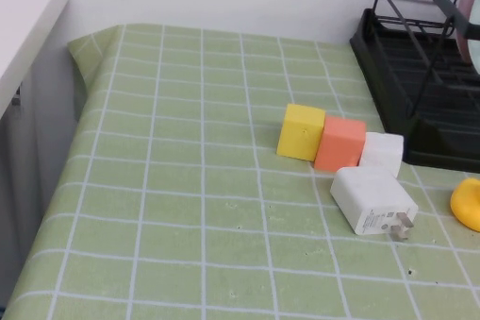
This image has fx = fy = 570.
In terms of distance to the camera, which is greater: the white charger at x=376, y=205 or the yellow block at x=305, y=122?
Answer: the yellow block
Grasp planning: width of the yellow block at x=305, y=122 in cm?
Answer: 3.5 centimeters
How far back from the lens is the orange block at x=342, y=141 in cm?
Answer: 49.3 centimeters
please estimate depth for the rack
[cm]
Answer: 64.8 centimeters
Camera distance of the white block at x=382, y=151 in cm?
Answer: 49.5 centimeters
